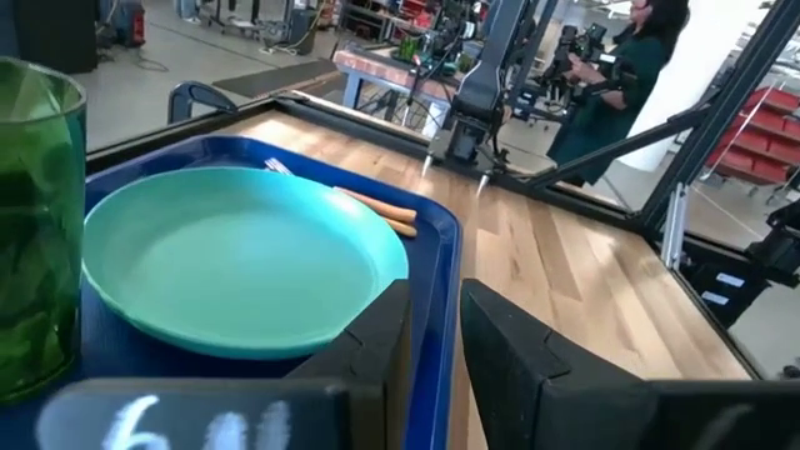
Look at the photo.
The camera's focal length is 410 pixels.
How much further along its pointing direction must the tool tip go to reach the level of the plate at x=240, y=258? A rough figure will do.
23 centimetres
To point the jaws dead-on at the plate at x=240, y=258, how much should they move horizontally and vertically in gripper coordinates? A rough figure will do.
15 centimetres to the left and 9 centimetres down
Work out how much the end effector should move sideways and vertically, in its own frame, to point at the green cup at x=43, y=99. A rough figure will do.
18 centimetres to the left and 5 centimetres up
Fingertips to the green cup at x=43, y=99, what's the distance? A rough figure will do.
22 centimetres
